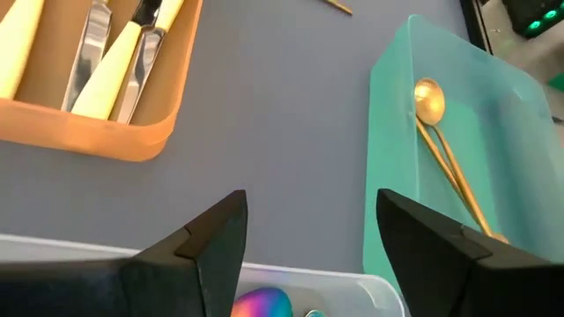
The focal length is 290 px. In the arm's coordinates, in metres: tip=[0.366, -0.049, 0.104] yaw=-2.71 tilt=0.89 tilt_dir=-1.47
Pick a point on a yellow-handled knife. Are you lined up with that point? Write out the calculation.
Yellow-handled knife: pixel (20, 21)
Spot straight below the gripper: (240, 251)
Gap right in the image ≈ -0.165 m
Gap up in the image ≈ 0.135 m
Image right, in the arm's axes = (cos(yaw), sin(yaw)) = (cos(-2.71), sin(-2.71)) = (-0.908, -0.418)
Image up, in the arm's axes = (-sin(yaw), cos(yaw)) = (0.418, -0.908)
Move = gap right · image right + gap up · image up = -0.165 · (-0.908, -0.418) + 0.135 · (0.418, -0.908) = (0.206, -0.054) m
New position = tip + move = (0.366, -0.049) + (0.206, -0.054) = (0.572, -0.103) m
Distance to move = √(0.206² + (-0.054)²) = 0.213 m
Lined up (within 0.02 m)? 0.213 ≥ 0.02, so no
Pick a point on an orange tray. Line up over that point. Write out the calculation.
Orange tray: pixel (36, 124)
Spot straight below the gripper: (240, 251)
Gap right in the image ≈ -0.120 m
Gap up in the image ≈ 0.046 m
Image right, in the arm's axes = (cos(yaw), sin(yaw)) = (cos(-2.71), sin(-2.71)) = (-0.908, -0.418)
Image up, in the arm's axes = (-sin(yaw), cos(yaw)) = (0.418, -0.908)
Move = gap right · image right + gap up · image up = -0.120 · (-0.908, -0.418) + 0.046 · (0.418, -0.908) = (0.128, 0.008) m
New position = tip + move = (0.366, -0.049) + (0.128, 0.008) = (0.494, -0.041) m
Distance to move = √(0.128² + 0.008²) = 0.128 m
Lined up already (within 0.02 m)? 0.128 ≥ 0.02, so no
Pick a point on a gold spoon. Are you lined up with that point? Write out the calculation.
Gold spoon: pixel (429, 96)
Spot straight below the gripper: (240, 251)
Gap right in the image ≈ 0.198 m
Gap up in the image ≈ 0.174 m
Image right, in the arm's axes = (cos(yaw), sin(yaw)) = (cos(-2.71), sin(-2.71)) = (-0.908, -0.418)
Image up, in the arm's axes = (-sin(yaw), cos(yaw)) = (0.418, -0.908)
Move = gap right · image right + gap up · image up = 0.198 · (-0.908, -0.418) + 0.174 · (0.418, -0.908) = (-0.107, -0.241) m
New position = tip + move = (0.366, -0.049) + (-0.107, -0.241) = (0.259, -0.290) m
Distance to move = √((-0.107)² + (-0.241)²) = 0.264 m
Lined up (within 0.02 m)? 0.264 ≥ 0.02, so no
